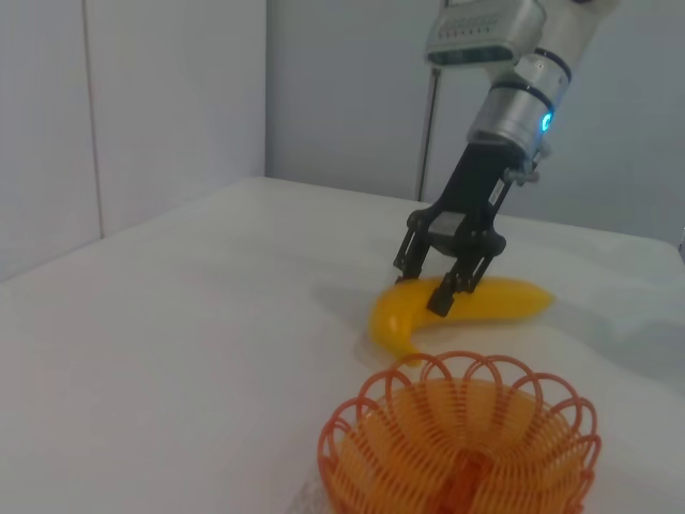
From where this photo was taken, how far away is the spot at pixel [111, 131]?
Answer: 25.4 inches or so.
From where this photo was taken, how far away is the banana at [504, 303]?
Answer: 20.8 inches or so.
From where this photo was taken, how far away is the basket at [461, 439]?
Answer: 14.7 inches or so.
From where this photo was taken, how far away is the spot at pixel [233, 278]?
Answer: 23.6 inches or so.
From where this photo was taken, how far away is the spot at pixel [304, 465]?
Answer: 14.4 inches or so.
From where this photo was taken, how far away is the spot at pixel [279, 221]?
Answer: 30.0 inches or so.
